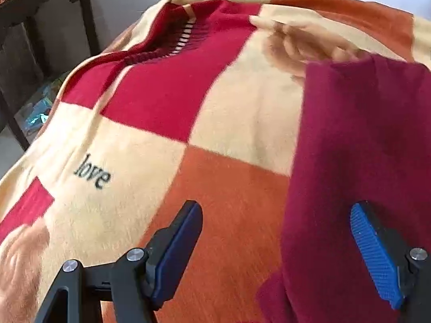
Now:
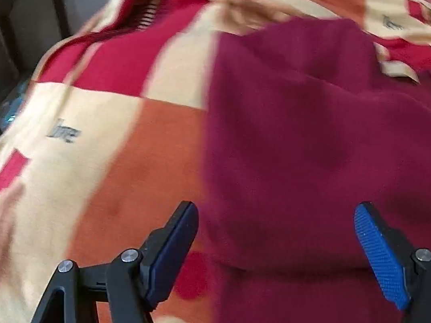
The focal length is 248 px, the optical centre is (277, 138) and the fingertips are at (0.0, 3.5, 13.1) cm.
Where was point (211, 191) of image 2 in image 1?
[265, 257]
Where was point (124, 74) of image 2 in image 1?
[163, 110]
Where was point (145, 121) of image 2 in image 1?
[190, 173]
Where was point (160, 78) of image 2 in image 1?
[205, 120]
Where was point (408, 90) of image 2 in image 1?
out of view
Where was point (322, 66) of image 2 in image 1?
[393, 122]
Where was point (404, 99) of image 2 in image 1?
out of view
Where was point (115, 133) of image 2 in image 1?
[154, 183]
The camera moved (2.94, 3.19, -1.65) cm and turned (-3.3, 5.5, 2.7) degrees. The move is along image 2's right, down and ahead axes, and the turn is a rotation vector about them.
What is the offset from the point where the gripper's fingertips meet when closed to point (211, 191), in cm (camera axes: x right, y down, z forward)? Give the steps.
Same point in image 1: (265, 257)
Lens distortion: too large to triangulate
Estimated depth: about 13.9 cm
Right of the camera: about -3.8 cm
Down from the camera: about 3.1 cm
From the fingertips = (right, down, depth) - fingertips = (-3.8, 3.1, 13.9) - (0.0, 3.5, 13.1) = (-3.8, -0.4, 0.8) cm
Between the fingers? maybe
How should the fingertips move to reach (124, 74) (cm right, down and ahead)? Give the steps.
Same point in image 1: (163, 110)
Lens distortion: too large to triangulate
Estimated depth: about 20.2 cm
Right of the camera: about -14.8 cm
Down from the camera: about -6.1 cm
From the fingertips = (right, down, depth) - fingertips = (-14.8, -6.1, 20.2) - (0.0, 3.5, 13.1) = (-14.8, -9.6, 7.1) cm
Between the fingers? no
